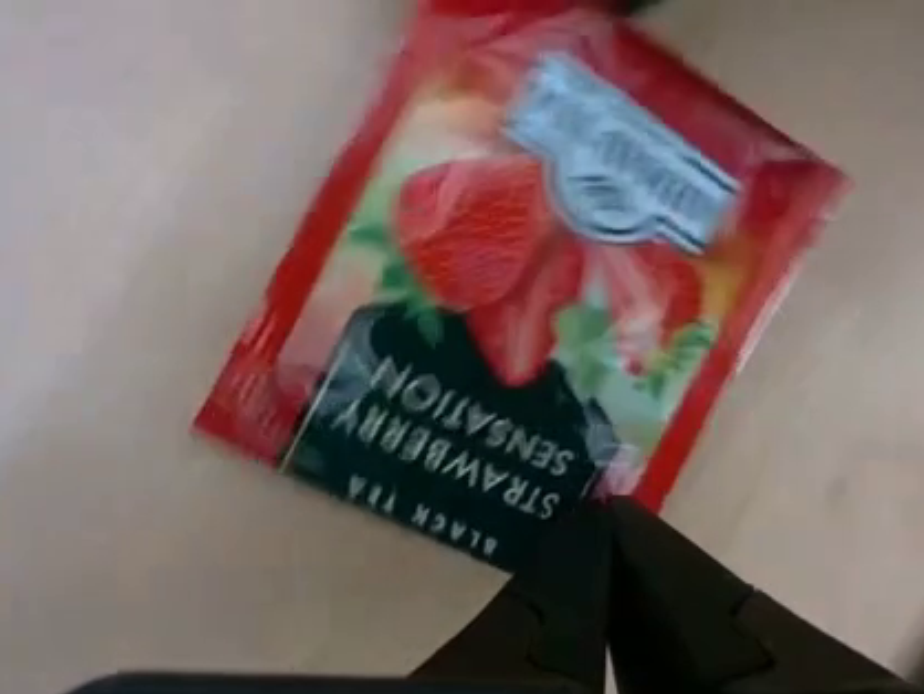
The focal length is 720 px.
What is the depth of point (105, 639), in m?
0.081
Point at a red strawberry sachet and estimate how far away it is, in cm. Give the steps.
Location: (562, 219)
Edges: (396, 521), (658, 49)
Apparent span = sqrt((658 - 396)^2 + (521 - 49)^2) = 540 px
Real span: about 7.0 cm
Depth = focal length * real span / apparent span = 720 * 7.0 / 540 = 9.3 cm
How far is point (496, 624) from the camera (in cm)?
6.6
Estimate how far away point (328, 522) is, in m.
0.087
